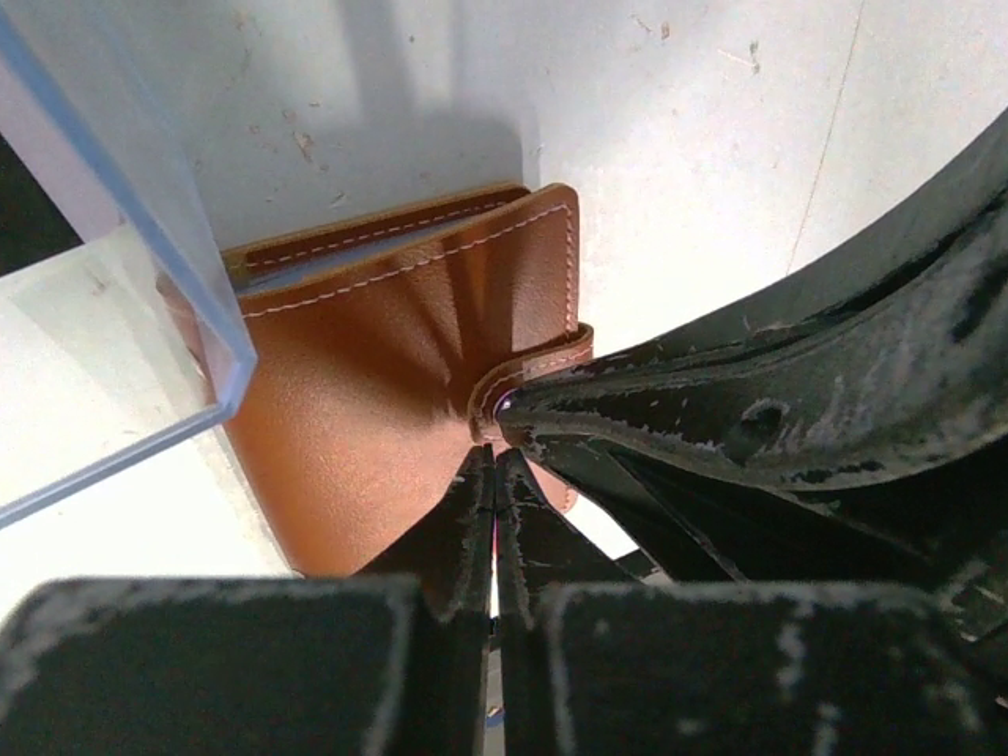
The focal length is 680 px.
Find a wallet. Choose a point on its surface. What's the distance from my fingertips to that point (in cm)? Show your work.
Where the fingertips would meet: at (497, 466), depth ≈ 14.9 cm
Wallet: at (408, 306), depth ≈ 12.8 cm
Forward = object depth − fingertip depth = 12.8 − 14.9 = -2.1 cm
Right of the fingertips ≈ -1.6 cm
Down from the fingertips ≈ -3.3 cm
Straight-line distance = √(forward² + right² + down²) = √((-2.1)² + (-1.6)² + (-3.3)²) = 4.2 cm
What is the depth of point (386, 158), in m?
0.12
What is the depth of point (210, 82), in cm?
10.5
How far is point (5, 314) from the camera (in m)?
0.11
